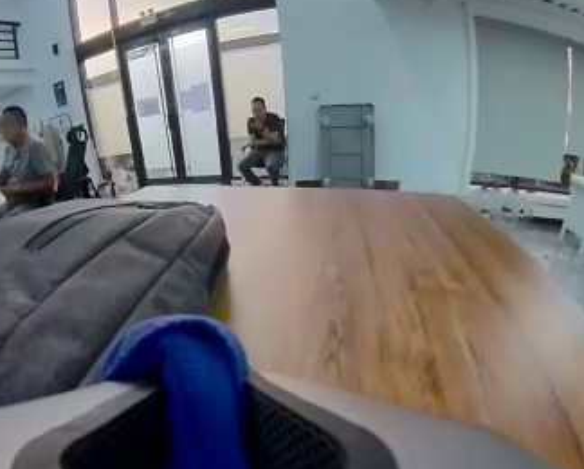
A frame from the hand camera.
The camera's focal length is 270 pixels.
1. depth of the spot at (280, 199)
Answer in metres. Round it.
Around 0.73 m.
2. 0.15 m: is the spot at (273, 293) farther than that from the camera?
yes
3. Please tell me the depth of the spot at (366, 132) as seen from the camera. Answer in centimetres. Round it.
Roughly 335 cm from the viewpoint.
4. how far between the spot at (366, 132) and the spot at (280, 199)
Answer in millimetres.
About 3014 mm.
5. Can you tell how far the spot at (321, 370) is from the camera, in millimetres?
About 244 mm.
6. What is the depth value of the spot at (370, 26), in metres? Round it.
2.94 m.
